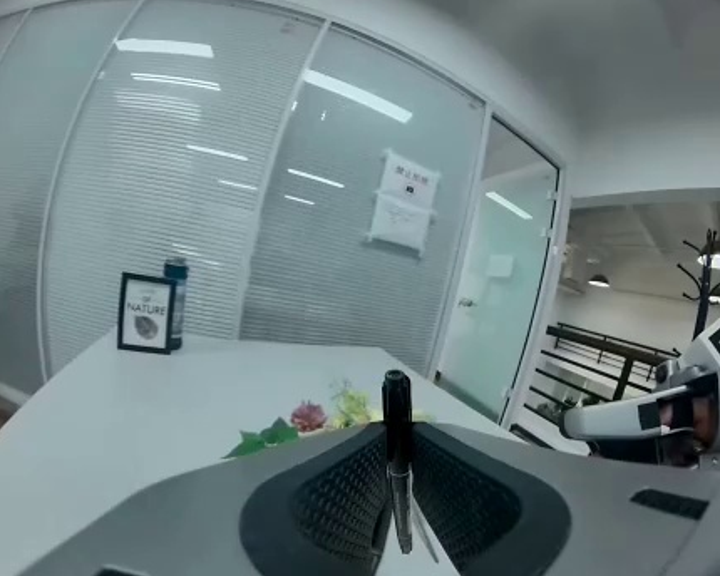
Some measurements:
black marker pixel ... (396,452)
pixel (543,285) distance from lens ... 1667 mm
